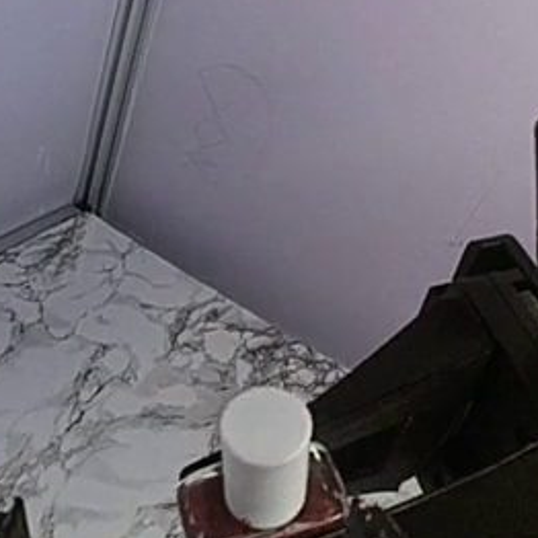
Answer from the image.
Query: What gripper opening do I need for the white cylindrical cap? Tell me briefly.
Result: 16 mm, roughly.
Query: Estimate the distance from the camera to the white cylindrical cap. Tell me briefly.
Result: Roughly 121 mm.
